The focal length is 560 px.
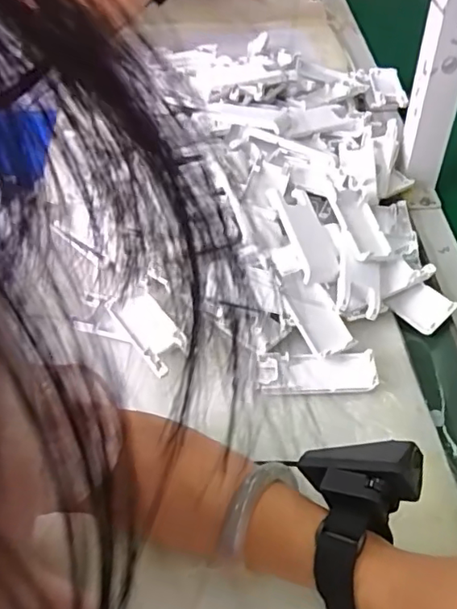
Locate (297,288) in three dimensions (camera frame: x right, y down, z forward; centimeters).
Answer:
(6.4, -1.3, 50.1)

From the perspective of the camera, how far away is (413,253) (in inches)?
20.90

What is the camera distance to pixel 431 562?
27.1 cm

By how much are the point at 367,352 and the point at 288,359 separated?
0.227ft

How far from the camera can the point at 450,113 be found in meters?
0.57

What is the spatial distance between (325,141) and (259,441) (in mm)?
376

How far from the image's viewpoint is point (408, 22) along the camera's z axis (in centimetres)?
198.1

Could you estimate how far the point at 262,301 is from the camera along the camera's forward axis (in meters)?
0.50

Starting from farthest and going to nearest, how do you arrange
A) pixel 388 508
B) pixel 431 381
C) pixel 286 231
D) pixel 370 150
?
pixel 370 150 → pixel 286 231 → pixel 431 381 → pixel 388 508

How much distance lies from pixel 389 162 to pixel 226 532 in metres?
0.47

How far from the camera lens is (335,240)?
524 mm

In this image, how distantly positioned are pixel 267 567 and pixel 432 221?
0.45 m

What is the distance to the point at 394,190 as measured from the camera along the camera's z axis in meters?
0.63

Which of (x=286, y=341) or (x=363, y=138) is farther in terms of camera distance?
(x=363, y=138)

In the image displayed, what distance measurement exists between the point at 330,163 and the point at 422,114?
0.350ft

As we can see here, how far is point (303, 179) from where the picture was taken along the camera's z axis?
0.60 m

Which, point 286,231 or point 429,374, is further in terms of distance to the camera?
point 286,231

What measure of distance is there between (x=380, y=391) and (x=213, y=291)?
17.2 cm

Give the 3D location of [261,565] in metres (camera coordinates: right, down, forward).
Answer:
(0.020, 0.154, 0.316)

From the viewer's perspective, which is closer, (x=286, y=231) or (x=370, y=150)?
(x=286, y=231)

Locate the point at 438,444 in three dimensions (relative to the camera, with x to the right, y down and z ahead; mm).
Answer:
(166, 111, 421)

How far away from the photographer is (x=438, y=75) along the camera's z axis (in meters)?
0.55

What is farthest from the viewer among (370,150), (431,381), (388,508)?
(370,150)
